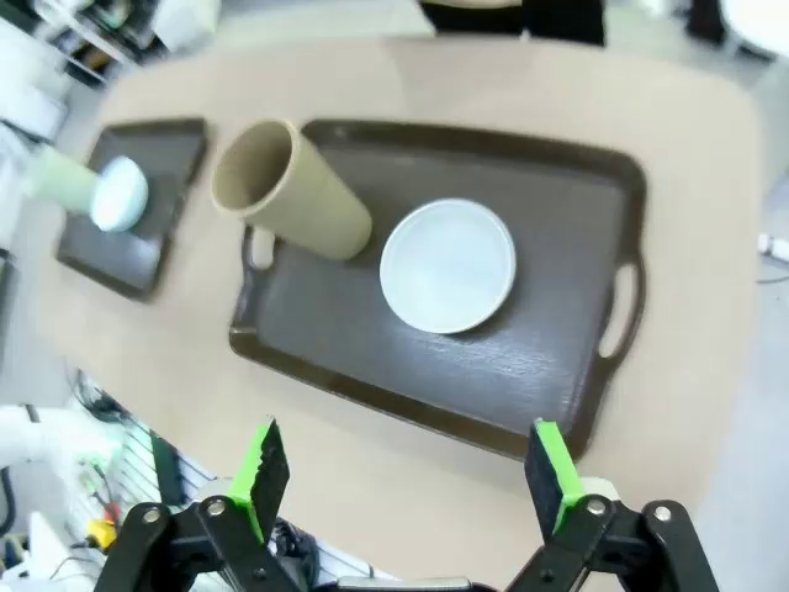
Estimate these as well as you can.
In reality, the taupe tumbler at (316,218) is 0.078 metres wide.
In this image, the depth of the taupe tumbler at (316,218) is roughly 0.369 metres.
